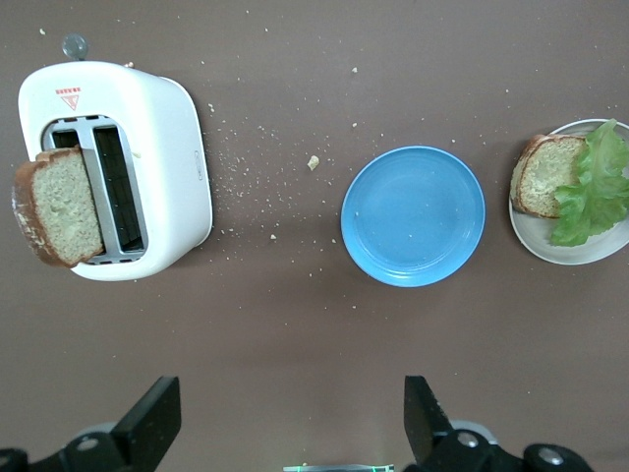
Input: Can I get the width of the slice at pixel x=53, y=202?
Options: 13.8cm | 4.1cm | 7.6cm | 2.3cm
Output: 7.6cm
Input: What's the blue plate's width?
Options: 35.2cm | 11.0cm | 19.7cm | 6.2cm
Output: 19.7cm
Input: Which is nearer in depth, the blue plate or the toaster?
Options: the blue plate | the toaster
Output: the toaster
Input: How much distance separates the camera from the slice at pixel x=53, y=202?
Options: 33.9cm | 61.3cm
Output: 33.9cm
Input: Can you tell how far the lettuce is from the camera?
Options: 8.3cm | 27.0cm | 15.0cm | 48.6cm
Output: 48.6cm
